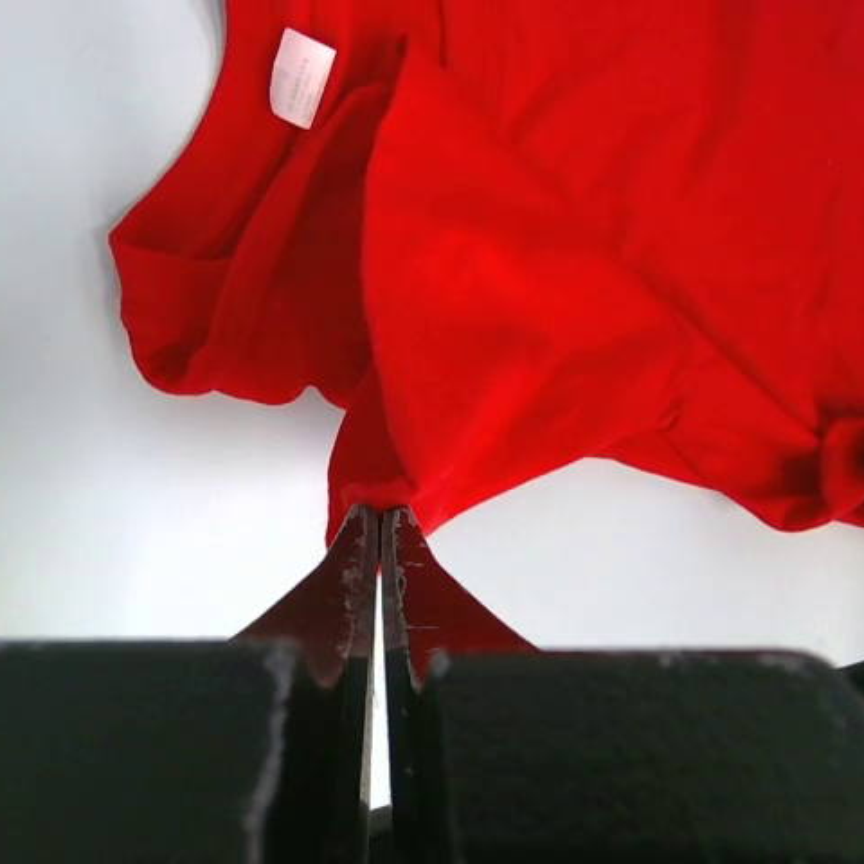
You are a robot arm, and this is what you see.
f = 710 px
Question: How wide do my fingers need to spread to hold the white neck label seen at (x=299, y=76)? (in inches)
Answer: 0.7 inches.

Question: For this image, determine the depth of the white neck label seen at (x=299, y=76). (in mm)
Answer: 223 millimeters.

